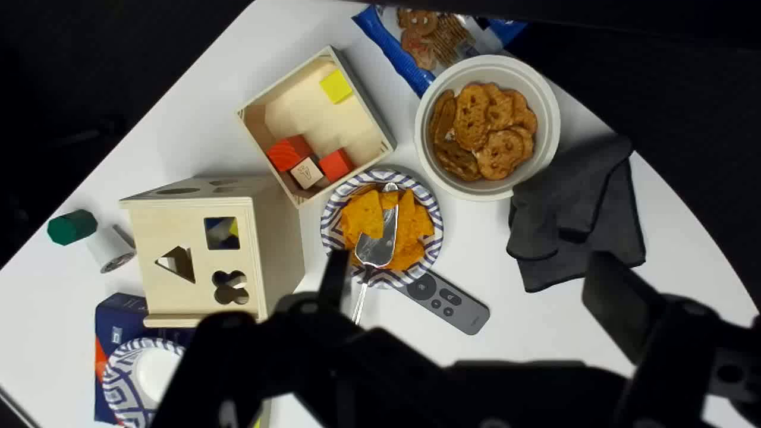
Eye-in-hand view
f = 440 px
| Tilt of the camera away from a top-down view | 16° |
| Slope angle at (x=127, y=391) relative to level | 52° |
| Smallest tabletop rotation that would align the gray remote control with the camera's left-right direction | 32° |
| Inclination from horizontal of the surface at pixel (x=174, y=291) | 4° |
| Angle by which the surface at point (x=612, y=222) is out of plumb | 85° |
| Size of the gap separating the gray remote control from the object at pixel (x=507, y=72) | 12.2 cm |
